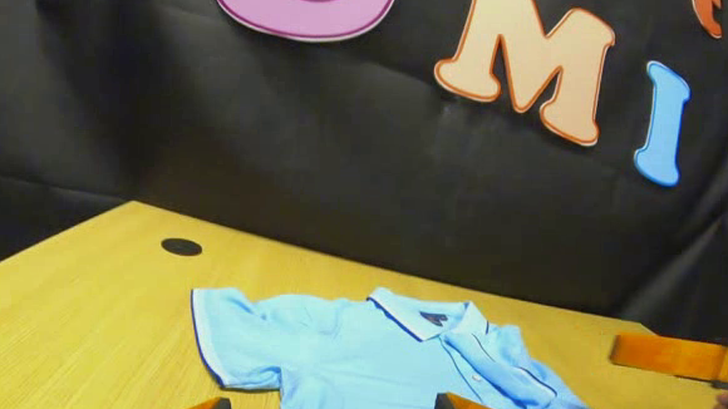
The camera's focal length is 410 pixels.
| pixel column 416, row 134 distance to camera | 589 mm |
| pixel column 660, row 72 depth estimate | 595 mm |
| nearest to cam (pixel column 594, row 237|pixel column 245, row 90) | Pixel column 245, row 90 |
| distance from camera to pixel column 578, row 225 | 647 mm |
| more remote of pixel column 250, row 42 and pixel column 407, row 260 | Pixel column 407, row 260 |
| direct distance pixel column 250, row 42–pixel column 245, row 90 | 85 mm |
